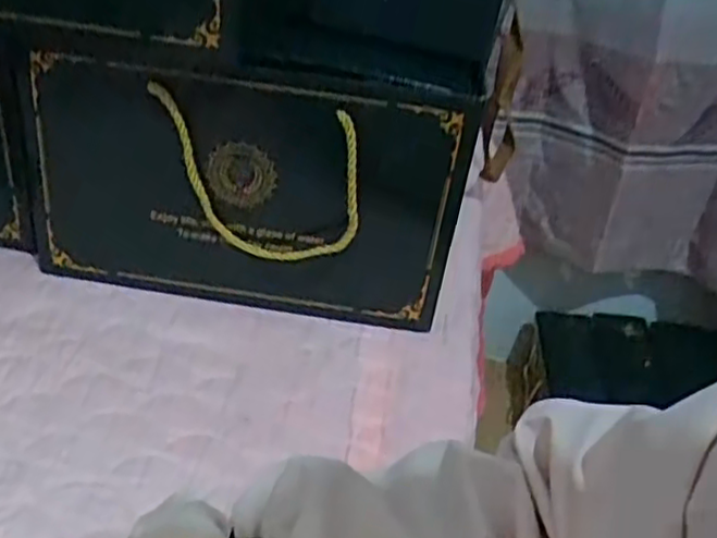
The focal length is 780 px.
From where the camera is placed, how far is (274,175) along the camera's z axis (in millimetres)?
468

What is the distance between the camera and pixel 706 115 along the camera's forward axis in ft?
4.21

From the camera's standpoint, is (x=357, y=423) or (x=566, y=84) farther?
(x=566, y=84)

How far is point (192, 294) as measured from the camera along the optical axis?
52.3 cm

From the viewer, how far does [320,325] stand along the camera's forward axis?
520 mm

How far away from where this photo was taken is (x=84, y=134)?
1.534 feet

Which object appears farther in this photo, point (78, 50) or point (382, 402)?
point (382, 402)

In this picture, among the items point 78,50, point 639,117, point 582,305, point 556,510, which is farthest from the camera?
point 582,305

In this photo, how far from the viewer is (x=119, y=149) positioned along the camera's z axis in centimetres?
46.6

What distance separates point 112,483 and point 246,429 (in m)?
0.08

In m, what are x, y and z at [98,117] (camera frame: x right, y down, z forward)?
(-0.153, -0.089, 0.452)

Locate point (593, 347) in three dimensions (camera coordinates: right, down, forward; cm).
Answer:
(47.1, 15.8, 158.5)

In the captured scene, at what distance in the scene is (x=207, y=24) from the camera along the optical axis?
1.286 feet

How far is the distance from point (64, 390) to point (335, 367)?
0.530ft

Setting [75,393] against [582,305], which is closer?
[75,393]

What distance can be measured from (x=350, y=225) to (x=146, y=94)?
0.14 m

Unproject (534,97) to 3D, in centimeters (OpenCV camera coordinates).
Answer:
(28.7, -28.0, 128.5)

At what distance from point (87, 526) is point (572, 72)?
1.15 m

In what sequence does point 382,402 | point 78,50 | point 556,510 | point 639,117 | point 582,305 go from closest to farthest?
point 556,510, point 78,50, point 382,402, point 639,117, point 582,305

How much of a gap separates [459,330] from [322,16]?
21.7cm

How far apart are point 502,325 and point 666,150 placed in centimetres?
48.2

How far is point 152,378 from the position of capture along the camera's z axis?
1.481 feet

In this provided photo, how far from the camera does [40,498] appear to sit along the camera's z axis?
0.37 metres
